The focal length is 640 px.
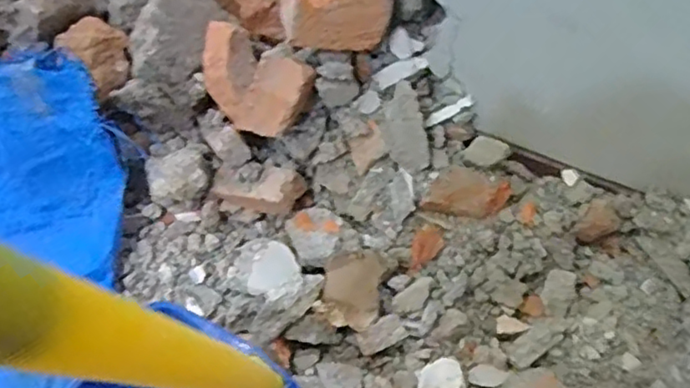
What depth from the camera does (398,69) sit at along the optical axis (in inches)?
25.05

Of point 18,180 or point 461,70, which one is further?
point 18,180

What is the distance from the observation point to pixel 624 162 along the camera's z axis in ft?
2.012

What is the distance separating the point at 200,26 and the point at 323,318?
308mm

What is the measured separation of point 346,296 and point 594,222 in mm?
256

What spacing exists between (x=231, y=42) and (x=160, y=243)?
0.228m

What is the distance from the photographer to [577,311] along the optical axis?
640mm

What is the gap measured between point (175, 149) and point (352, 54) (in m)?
0.219

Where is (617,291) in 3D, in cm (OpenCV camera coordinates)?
(27.4, 9.8, 63.0)

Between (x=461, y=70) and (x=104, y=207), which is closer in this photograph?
(x=461, y=70)

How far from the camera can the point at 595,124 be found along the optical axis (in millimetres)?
613

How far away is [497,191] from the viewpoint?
25.27 inches

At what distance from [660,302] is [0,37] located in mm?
784

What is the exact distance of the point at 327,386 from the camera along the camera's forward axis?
23.25 inches

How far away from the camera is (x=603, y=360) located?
61.5cm

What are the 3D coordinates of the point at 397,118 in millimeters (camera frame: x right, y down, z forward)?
(50, -71, 611)

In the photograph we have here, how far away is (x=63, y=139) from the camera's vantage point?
65.8 centimetres

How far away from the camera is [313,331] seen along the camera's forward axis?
24.22 inches

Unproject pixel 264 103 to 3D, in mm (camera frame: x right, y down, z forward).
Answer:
(-74, -84, 601)

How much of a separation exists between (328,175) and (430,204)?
11.1 centimetres
